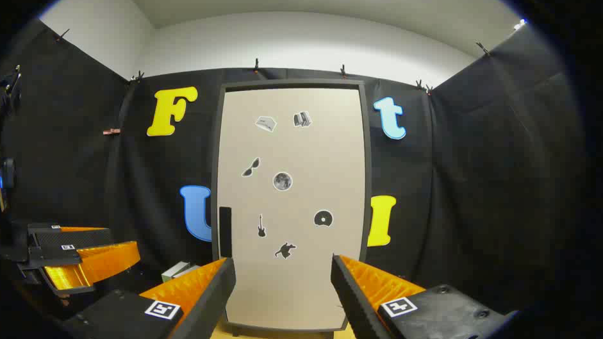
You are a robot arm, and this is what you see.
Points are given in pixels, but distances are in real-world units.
The distance separating pixel (x=357, y=165) and pixel (x=232, y=220) is roughly 13.2 in.
The distance separating pixel (x=253, y=42) and pixel (x=258, y=109) is roughly 54.6 in.
The distance separating pixel (x=181, y=191) and pixel (x=407, y=216) is roughly 46.3 in.
Of pixel (x=357, y=165) and pixel (x=407, y=216), the shallower in depth is pixel (x=357, y=165).
